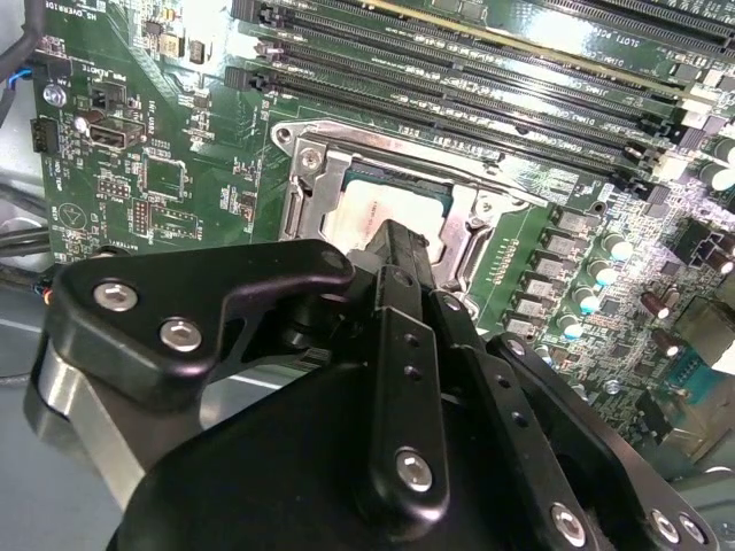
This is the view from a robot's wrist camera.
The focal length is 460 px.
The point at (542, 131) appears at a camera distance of 16.6 cm.
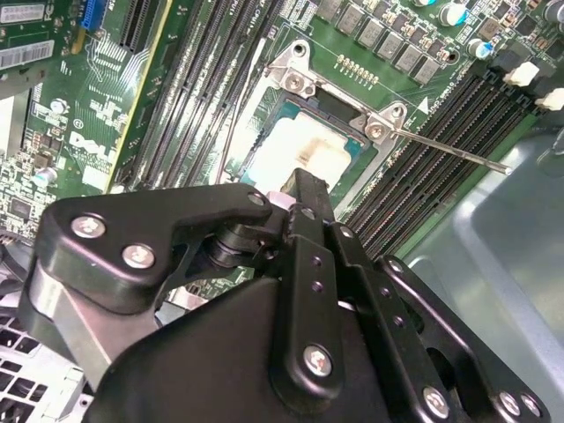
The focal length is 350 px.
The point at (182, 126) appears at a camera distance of 18.0 cm.
